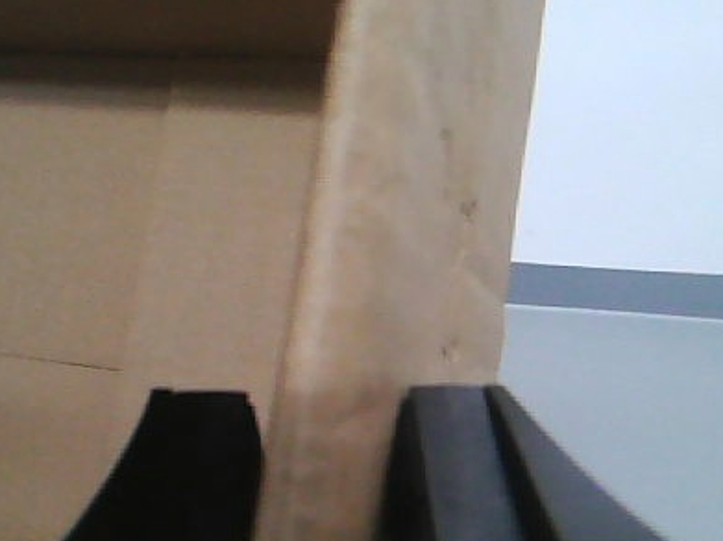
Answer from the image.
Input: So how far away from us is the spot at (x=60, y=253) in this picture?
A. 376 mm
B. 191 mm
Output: A
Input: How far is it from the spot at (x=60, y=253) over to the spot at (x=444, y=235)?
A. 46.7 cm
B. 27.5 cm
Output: B
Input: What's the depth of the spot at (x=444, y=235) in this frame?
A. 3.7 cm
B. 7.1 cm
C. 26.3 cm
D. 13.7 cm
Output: D
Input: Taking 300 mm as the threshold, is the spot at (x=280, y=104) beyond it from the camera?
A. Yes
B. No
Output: A
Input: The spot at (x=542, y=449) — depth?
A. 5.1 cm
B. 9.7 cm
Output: B
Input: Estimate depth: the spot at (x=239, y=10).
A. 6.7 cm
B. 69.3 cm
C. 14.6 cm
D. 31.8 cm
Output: D
